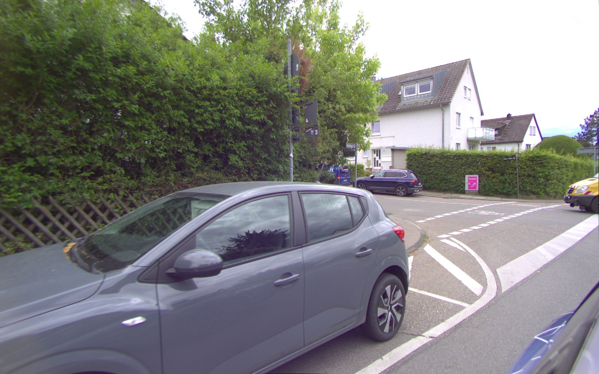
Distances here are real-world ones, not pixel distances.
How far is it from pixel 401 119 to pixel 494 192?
12.1 meters

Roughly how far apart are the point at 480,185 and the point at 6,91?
23022 mm

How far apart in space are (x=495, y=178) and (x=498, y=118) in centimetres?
4088

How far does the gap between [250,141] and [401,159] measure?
22524 millimetres

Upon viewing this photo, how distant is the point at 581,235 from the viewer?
8401mm

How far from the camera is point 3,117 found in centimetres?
386

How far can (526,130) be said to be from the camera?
4757 centimetres

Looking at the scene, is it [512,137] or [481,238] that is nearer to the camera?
[481,238]

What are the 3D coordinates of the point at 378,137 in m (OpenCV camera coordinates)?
(8.58, -4.58, 31.87)

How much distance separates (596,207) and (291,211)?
666 inches

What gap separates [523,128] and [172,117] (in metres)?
57.7

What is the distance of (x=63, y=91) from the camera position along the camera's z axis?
418 centimetres

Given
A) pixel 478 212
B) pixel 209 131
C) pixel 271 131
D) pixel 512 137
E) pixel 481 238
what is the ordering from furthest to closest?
pixel 512 137 → pixel 478 212 → pixel 481 238 → pixel 271 131 → pixel 209 131

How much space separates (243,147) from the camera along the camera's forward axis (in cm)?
709

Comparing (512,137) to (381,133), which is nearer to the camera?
(381,133)

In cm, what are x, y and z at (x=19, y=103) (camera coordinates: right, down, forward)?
(-351, -98, 393)

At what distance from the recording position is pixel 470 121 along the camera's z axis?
31109mm

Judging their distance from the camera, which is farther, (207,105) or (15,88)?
(207,105)

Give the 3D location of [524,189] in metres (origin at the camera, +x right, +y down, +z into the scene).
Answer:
(14.80, 0.36, 20.02)

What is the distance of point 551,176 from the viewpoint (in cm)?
2015

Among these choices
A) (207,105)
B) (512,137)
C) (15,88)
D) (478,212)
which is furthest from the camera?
(512,137)

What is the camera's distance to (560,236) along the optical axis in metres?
8.27

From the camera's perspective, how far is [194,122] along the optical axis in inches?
213
